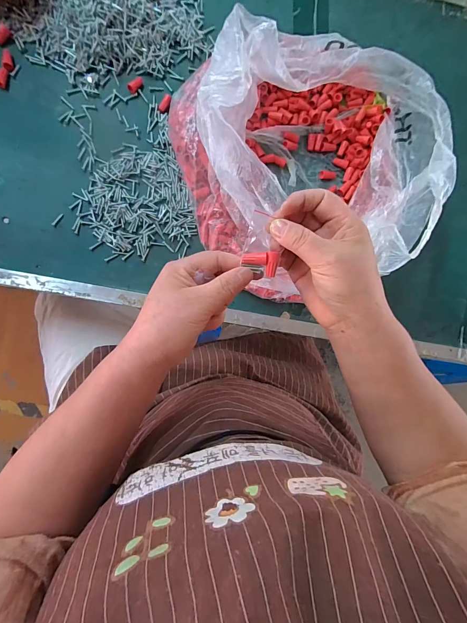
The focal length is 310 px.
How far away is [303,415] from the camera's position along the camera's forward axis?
1.257 feet

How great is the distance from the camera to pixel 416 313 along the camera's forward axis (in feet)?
1.641

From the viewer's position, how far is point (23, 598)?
7.83 inches

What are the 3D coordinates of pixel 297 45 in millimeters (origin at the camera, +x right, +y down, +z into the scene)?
(87, -370, 424)

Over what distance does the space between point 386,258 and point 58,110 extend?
48.2cm

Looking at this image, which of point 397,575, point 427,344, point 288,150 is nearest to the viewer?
point 397,575

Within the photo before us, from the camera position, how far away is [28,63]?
39.4 cm

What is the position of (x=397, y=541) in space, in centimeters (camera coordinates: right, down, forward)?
(9.4, 13.2, 18.1)

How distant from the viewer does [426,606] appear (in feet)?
0.514

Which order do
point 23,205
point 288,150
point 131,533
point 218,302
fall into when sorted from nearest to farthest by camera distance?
point 131,533 < point 218,302 < point 23,205 < point 288,150

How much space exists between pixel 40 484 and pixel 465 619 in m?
0.280

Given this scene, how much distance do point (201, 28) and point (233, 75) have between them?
0.660 ft

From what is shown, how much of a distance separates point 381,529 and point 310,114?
504mm

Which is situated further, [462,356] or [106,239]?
[462,356]

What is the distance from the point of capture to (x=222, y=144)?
0.326 meters

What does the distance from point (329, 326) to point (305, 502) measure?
0.476 ft

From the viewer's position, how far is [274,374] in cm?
46.8

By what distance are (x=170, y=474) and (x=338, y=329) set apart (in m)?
0.184

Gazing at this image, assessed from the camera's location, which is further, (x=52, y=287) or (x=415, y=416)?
(x=52, y=287)

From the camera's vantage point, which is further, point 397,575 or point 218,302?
point 218,302

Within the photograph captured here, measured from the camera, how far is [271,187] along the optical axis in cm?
31.7

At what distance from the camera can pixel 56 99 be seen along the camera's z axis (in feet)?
1.306

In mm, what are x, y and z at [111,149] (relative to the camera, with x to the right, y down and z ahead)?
(-167, -221, 407)
